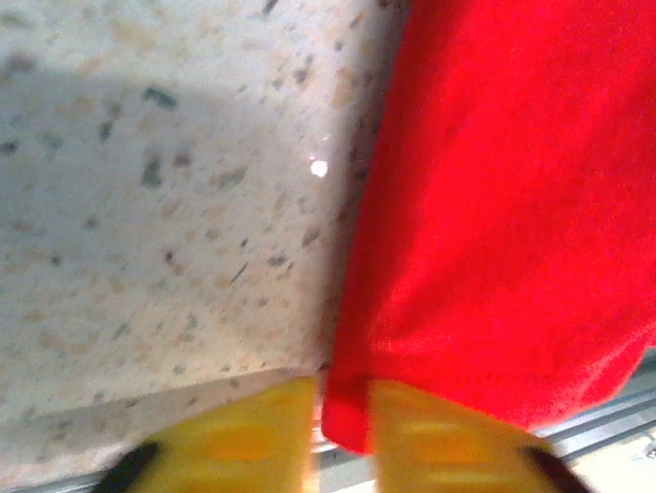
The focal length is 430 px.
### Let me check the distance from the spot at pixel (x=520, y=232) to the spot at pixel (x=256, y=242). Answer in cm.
6.0

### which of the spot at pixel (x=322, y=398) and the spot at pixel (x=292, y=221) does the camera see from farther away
spot at pixel (x=322, y=398)

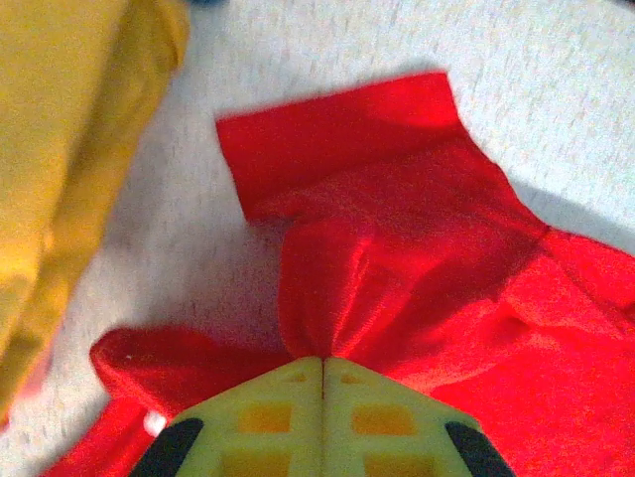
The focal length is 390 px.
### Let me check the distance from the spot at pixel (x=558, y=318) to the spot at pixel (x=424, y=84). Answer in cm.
19.1

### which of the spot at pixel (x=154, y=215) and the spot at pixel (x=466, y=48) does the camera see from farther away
spot at pixel (x=466, y=48)

